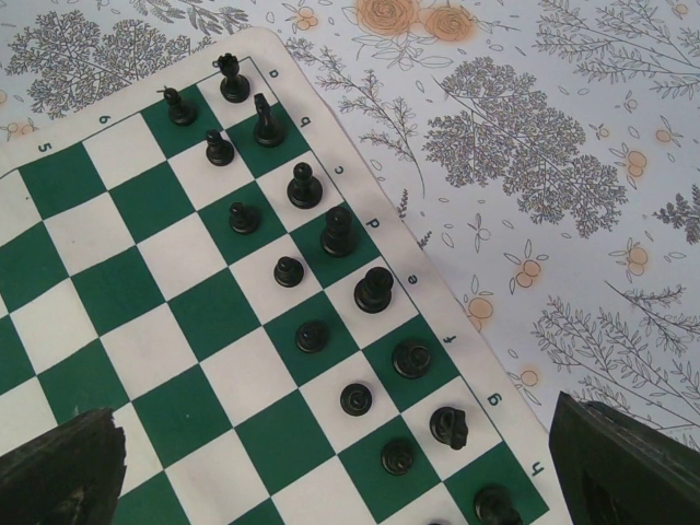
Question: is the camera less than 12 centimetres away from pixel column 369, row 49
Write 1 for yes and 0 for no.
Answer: 0

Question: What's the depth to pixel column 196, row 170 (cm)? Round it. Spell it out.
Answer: twenty-six centimetres

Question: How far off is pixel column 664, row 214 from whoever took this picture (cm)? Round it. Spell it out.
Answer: twenty-seven centimetres

